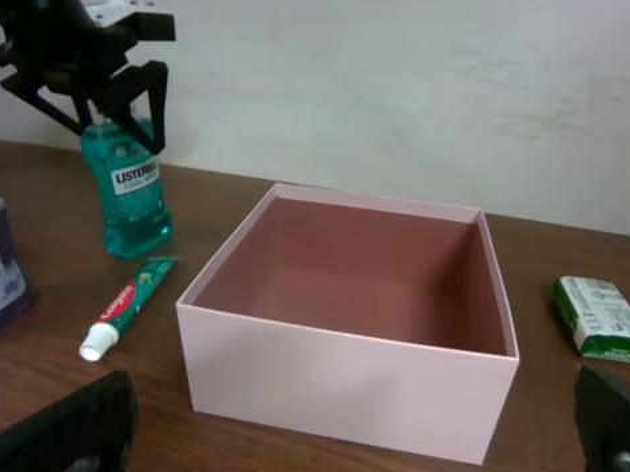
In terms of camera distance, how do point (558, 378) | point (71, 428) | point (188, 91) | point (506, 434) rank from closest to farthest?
point (71, 428), point (506, 434), point (558, 378), point (188, 91)

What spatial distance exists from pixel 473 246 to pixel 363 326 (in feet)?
0.39

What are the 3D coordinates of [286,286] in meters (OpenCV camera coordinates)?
(-0.027, 0.049, 0.425)

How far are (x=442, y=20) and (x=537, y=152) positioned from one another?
0.673 ft

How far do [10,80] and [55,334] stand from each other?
0.22m

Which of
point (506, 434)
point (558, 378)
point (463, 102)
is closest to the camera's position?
point (506, 434)

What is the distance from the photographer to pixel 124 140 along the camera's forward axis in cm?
41.7

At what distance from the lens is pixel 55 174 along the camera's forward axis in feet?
2.17

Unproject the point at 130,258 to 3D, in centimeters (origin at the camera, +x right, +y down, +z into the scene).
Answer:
(-19.2, 2.3, 46.7)

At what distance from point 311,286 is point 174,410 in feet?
0.56

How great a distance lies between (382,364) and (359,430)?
5.6 centimetres

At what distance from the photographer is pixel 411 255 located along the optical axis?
1.362ft

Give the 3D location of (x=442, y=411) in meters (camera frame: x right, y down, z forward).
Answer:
(0.074, 0.102, 0.246)

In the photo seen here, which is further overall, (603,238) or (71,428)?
(603,238)

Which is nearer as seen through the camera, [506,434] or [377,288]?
[506,434]

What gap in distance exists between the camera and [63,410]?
76 millimetres

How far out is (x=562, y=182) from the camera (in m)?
0.55

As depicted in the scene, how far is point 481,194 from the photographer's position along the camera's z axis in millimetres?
588

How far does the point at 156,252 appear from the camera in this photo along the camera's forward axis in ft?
1.57

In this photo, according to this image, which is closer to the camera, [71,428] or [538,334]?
[71,428]

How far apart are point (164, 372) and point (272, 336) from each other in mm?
120

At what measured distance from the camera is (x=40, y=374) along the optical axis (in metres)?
0.32

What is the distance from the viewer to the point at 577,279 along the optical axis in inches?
15.81
